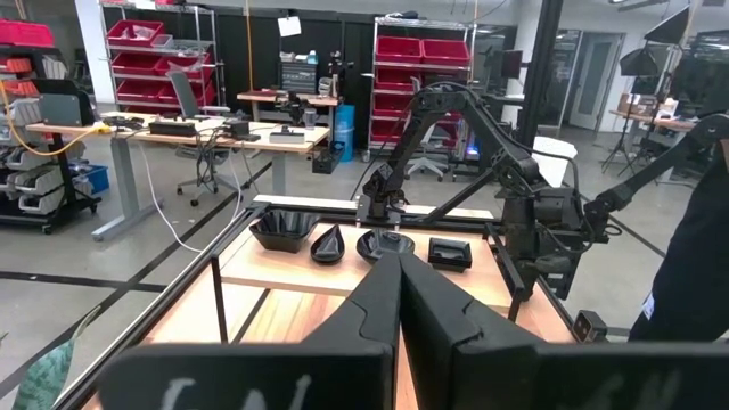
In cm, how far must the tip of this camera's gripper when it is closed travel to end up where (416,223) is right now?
91.0

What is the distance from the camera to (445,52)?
372.9 centimetres

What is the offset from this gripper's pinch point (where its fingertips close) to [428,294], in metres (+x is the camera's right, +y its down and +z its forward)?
(0.003, -0.001, -0.031)

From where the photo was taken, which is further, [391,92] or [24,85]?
[391,92]

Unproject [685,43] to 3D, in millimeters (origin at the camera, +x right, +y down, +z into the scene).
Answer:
(3306, -1716, 3805)

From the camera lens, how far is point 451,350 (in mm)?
62

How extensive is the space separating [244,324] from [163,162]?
13.079ft

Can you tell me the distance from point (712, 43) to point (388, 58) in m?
3.417

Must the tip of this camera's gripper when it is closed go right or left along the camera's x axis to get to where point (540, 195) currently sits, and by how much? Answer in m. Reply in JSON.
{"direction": "right", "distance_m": 0.304}

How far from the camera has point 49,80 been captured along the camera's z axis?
2.214 m

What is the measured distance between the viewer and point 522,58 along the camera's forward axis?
11.613ft

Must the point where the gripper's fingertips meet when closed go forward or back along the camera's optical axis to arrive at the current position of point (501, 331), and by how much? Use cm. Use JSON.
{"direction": "back", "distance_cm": 4.8}

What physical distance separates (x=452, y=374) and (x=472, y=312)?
0.012 meters

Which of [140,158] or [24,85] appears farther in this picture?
[140,158]

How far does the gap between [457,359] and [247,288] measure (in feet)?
2.355

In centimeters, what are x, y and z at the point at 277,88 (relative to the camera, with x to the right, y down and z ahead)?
(-96.5, -128.7, 393.4)

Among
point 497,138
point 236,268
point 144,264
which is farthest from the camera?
point 144,264

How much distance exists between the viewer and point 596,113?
15.977 feet

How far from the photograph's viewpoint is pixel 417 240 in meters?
0.647

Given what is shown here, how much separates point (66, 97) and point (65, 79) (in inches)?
4.21

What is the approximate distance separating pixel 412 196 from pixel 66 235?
8.795 feet

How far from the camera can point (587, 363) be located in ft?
0.112

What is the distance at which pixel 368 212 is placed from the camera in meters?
1.033

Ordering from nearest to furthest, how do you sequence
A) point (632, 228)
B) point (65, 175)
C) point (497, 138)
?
point (497, 138), point (65, 175), point (632, 228)

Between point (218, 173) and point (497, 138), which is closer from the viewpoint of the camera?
point (497, 138)

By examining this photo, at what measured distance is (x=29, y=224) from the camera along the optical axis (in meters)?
2.463

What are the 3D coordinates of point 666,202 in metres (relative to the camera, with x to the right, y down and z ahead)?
(3.134, -0.067, 3.821)
